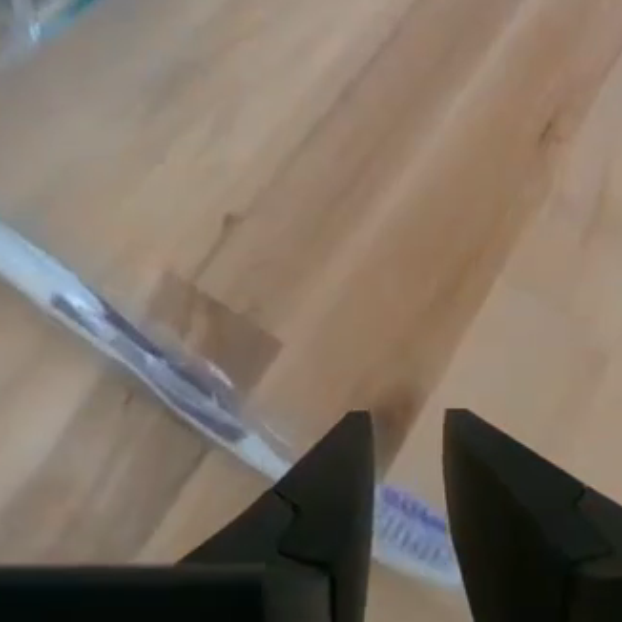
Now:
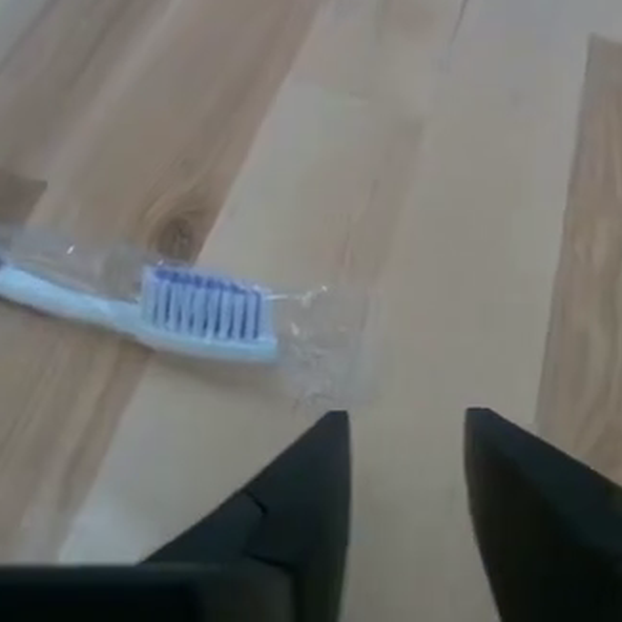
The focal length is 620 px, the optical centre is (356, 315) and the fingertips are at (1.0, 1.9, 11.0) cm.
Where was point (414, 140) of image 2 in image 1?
[597, 371]
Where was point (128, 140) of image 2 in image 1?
[355, 313]
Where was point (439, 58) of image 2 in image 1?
out of view
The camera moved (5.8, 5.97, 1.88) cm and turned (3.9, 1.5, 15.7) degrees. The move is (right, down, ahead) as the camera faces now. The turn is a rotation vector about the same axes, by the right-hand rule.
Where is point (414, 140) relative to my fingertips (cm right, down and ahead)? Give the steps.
In image 1: (597, 371)
Lens distortion: small
With the camera's turn undone = (597, 371) rotated by (-3.9, -1.5, -15.7) degrees = (592, 348)
Disparity in y = 348 - 140 = 208 px
Pixels from centre = 348 - 315 = 33 px
Depth = (focal length * move down - pixels from centre * move ahead) / disparity = (620 * 5.97 - 33 * 1.88) / 208 = (3701.4 - 62.04) / 208 = 3639.36 / 208 = 17.5 cm
Right of the camera = (x - centre x) * depth / focal length = (414 - 356) * 17.5 / 620 = 1.6 cm
Down from the camera = (y - centre y) * depth / focal length = (140 - 315) * 17.5 / 620 = -4.9 cm
From the fingertips = (right, down, depth) - fingertips = (1.6, -4.9, 17.5) - (1.0, 1.9, 11.0) = (0.6, -6.8, 6.5) cm
Between the fingers? no
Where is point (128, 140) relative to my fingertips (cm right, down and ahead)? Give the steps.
In image 1: (355, 313)
Lens distortion: small
With the camera's turn undone = (355, 313) rotated by (-3.9, -1.5, -15.7) degrees = (344, 357)
Disparity in y = 357 - 140 = 217 px
Pixels from centre = 357 - 315 = 42 px
Depth = (focal length * move down - pixels from centre * move ahead) / disparity = (620 * 5.97 - 42 * 1.88) / 217 = (3701.4 - 78.96) / 217 = 3622.44 / 217 = 16.7 cm
Right of the camera = (x - centre x) * depth / focal length = (128 - 356) * 16.7 / 620 = -6.1 cm
Down from the camera = (y - centre y) * depth / focal length = (140 - 315) * 16.7 / 620 = -4.7 cm
From the fingertips = (right, down, depth) - fingertips = (-6.1, -4.7, 16.7) - (1.0, 1.9, 11.0) = (-7.1, -6.6, 5.7) cm
Between the fingers? no
